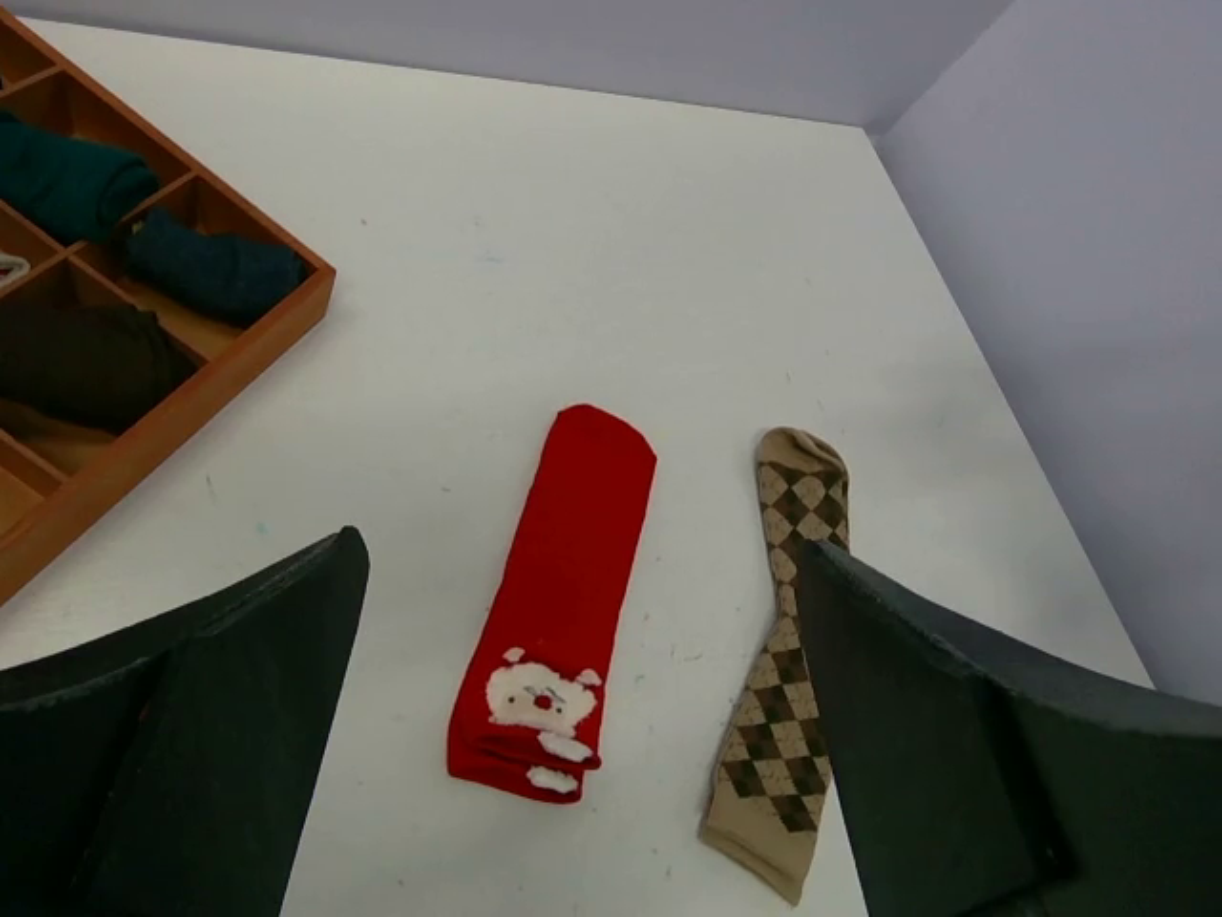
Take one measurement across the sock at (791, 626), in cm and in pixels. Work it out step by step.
Physical size ~ 30.1 cm
Edge pixels: (756, 871), (819, 440)
Size in pixels = sqrt((819 - 756)**2 + (871 - 440)**2) = 436 px
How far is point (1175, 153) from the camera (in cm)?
64.5
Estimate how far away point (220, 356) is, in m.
0.37
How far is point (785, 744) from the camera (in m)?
0.48
